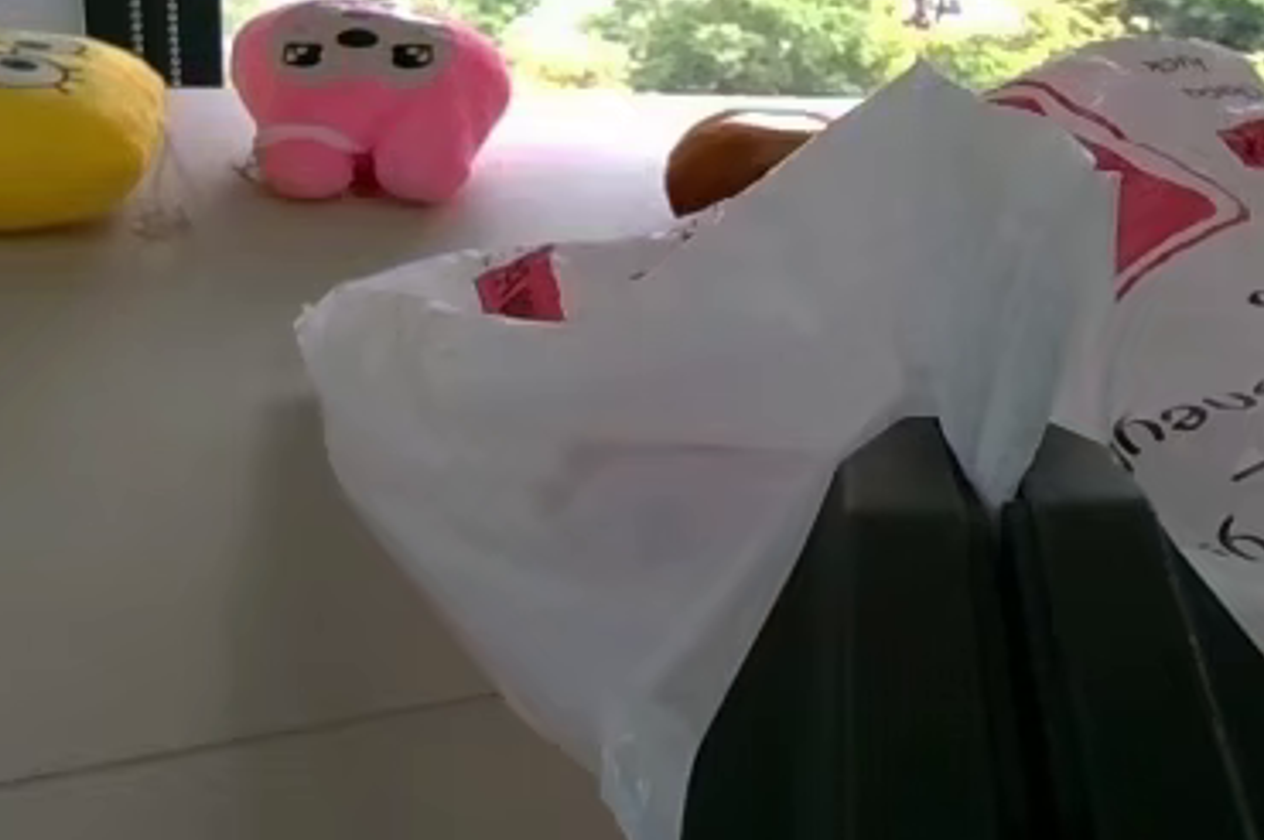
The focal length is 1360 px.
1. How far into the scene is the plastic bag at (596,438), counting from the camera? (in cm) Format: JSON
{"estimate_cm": 13.5}
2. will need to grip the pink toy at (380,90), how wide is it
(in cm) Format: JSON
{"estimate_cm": 6.3}
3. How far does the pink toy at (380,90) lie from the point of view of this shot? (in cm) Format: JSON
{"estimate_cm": 48.1}
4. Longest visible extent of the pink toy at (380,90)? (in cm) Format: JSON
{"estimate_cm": 9.4}
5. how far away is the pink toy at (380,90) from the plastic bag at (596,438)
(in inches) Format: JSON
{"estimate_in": 15.3}
